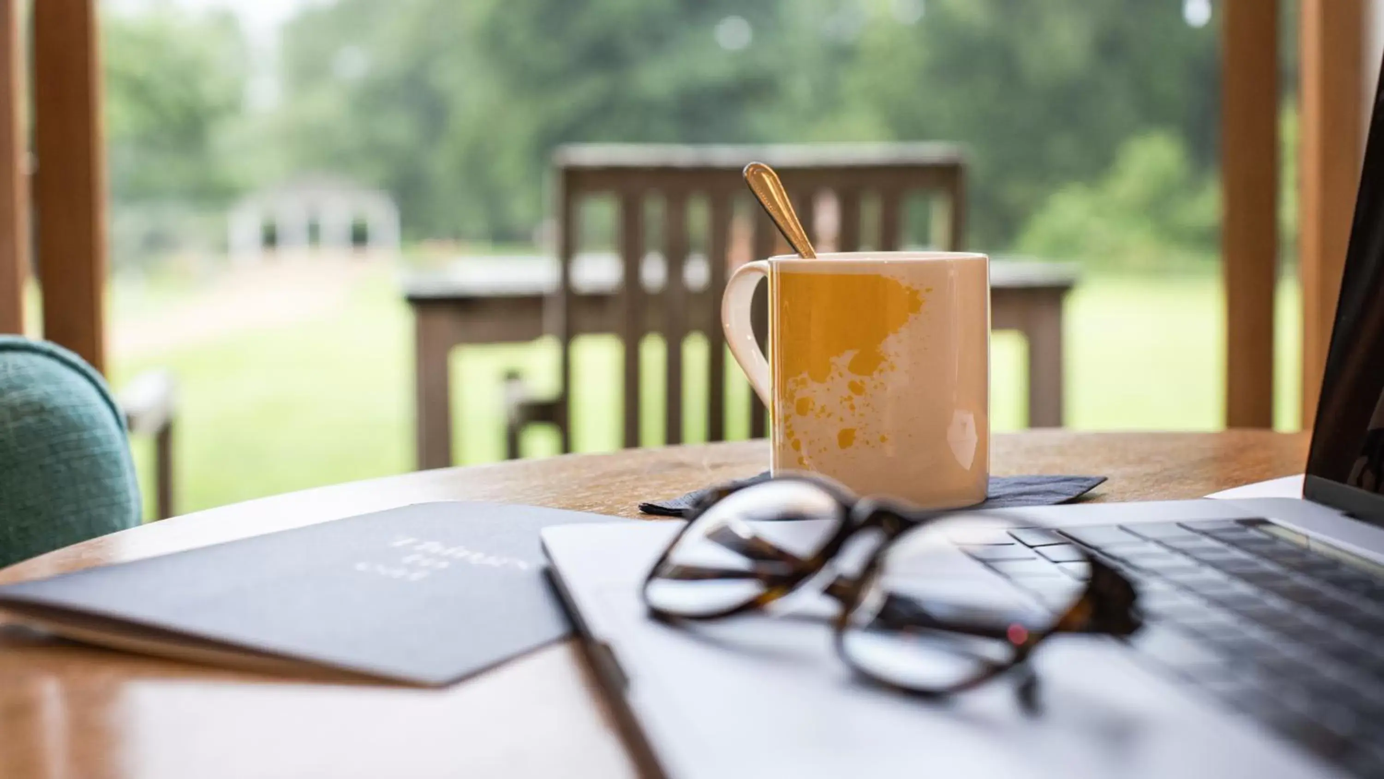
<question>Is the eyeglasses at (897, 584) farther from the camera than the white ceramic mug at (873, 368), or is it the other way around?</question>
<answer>the white ceramic mug</answer>
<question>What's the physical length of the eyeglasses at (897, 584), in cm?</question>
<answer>around 13.2 cm</answer>
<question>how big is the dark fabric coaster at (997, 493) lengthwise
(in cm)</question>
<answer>around 17.5 cm</answer>
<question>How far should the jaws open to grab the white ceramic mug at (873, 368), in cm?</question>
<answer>around 10.8 cm</answer>
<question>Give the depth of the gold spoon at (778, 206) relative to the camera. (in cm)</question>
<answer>around 72.8 cm</answer>
